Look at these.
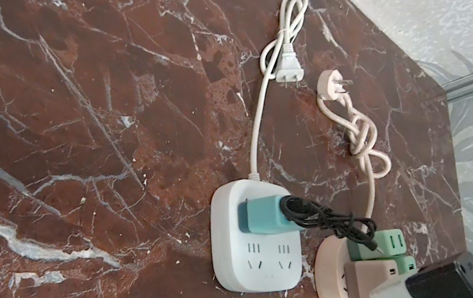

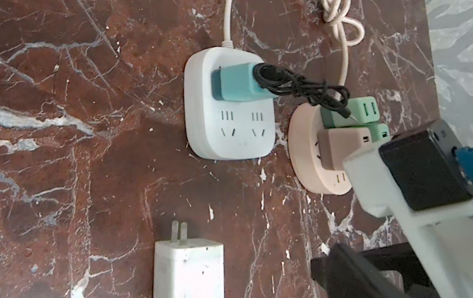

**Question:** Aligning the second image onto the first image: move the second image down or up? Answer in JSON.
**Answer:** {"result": "down"}

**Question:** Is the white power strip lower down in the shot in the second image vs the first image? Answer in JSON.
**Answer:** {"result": "no"}

